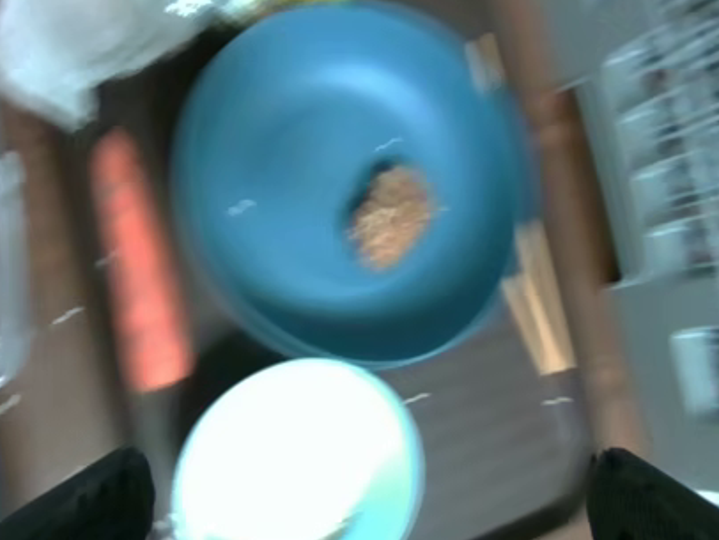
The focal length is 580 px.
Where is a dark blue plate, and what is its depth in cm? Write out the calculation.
Pixel: (337, 94)
Endpoints: (349, 2), (349, 360)
Span in the image = 360 - 2 = 358 px
Real span ≈ 19.7 cm
Depth = focal length · real span / span in the image = 580 · 19.7 / 358 = 31.9 cm
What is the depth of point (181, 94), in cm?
32.5
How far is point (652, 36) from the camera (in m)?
0.355
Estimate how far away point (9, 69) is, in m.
0.274
